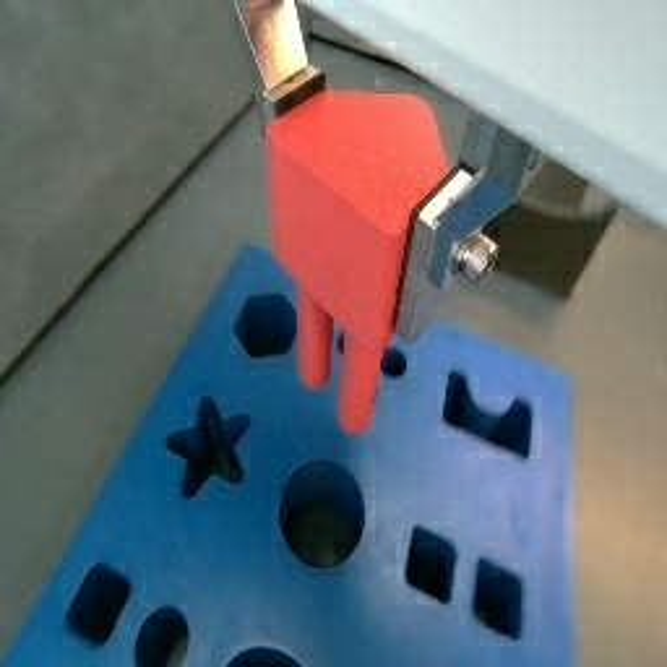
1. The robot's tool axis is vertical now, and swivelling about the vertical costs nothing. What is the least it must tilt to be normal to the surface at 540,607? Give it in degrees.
1 degree.
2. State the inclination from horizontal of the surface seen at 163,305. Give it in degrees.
0 degrees.
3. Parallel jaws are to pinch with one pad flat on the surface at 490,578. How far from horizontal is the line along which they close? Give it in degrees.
11 degrees.
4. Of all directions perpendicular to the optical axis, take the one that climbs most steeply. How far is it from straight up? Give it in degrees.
51 degrees.
